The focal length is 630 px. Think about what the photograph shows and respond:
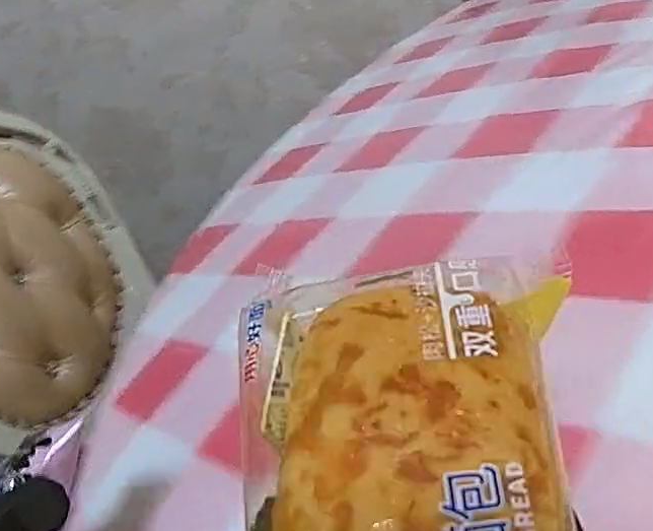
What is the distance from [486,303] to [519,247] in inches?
6.21

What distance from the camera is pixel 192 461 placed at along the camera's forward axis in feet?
0.864

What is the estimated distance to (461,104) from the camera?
1.438ft

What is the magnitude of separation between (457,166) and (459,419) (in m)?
0.278

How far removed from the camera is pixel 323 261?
0.344m

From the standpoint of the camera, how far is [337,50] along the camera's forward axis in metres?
1.083

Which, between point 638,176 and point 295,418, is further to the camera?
point 638,176

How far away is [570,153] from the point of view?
0.997ft

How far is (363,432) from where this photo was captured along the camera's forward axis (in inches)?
3.84

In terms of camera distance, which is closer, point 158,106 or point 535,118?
point 535,118

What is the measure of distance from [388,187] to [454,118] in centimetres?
8.4

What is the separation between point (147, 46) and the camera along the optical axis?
3.686ft

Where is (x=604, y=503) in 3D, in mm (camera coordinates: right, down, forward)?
(73, 62, 145)

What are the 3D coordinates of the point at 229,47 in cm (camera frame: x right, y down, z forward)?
(-18.7, -40.6, 110.7)

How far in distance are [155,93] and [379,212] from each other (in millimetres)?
953

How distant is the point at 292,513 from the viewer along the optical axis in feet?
0.306

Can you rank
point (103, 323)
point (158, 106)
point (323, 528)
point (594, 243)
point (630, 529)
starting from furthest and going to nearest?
point (158, 106), point (103, 323), point (594, 243), point (630, 529), point (323, 528)

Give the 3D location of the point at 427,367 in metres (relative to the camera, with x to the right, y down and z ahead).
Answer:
(0.017, 0.017, 0.103)

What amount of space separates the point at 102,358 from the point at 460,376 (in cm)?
82.5

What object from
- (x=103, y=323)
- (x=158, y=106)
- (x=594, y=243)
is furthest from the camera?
(x=158, y=106)

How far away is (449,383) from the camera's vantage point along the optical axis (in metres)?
0.101

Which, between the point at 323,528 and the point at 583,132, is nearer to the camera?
the point at 323,528

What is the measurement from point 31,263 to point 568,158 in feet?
2.293
